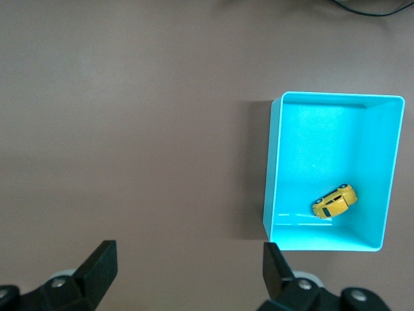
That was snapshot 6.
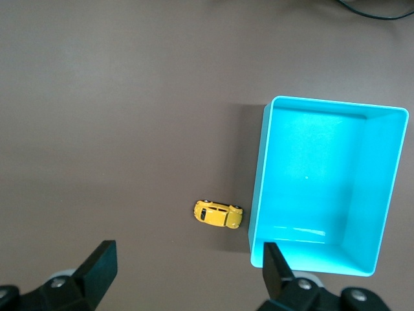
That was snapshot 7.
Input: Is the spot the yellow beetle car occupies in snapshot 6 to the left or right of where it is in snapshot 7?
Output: Right.
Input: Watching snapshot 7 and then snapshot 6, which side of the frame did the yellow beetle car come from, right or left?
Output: Left.
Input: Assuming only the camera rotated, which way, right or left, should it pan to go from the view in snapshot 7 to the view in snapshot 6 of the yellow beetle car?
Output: Left.
